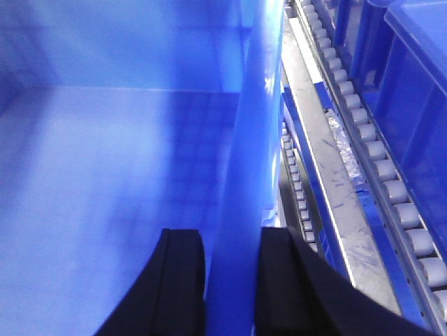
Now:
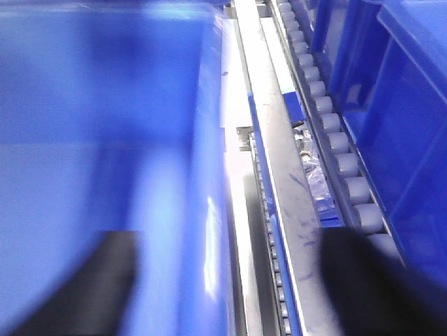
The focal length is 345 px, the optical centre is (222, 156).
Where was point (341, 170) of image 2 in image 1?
[362, 137]
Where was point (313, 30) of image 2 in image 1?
[334, 27]
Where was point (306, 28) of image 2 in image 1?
[328, 26]
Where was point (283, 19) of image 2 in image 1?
[308, 19]
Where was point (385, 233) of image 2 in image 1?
[398, 179]
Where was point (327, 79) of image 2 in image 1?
[348, 67]
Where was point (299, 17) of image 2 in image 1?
[321, 17]
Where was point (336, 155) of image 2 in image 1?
[358, 126]
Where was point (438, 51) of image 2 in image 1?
[427, 41]
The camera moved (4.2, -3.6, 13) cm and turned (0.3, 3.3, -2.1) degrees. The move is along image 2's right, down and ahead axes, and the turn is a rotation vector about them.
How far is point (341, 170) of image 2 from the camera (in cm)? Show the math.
Same point in image 1: (362, 137)
Lens distortion: small
Without the rotation = (362, 137) rotated by (-0.3, -3.3, 2.1) degrees = (340, 144)
Shift in y = 144 − 170 = -26 px
Pixels from centre = 144 − 156 = -12 px
Depth = (focal length × move down − pixels from centre × move ahead) ÷ shift = (345 × (-3.6) − (-12) × 13) ÷ (-26) = (-1242 − (-156)) ÷ (-26) = -1086 ÷ (-26) = 41.8 cm
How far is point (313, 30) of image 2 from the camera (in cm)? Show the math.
Same point in image 1: (334, 27)
Lens distortion: small
Without the rotation = (334, 27) rotated by (-0.3, -3.3, 2.1) degrees = (317, 35)
Shift in y = 35 − 30 = 5 px, too small to triangulate
Depth by eye ≈ 54.4 cm
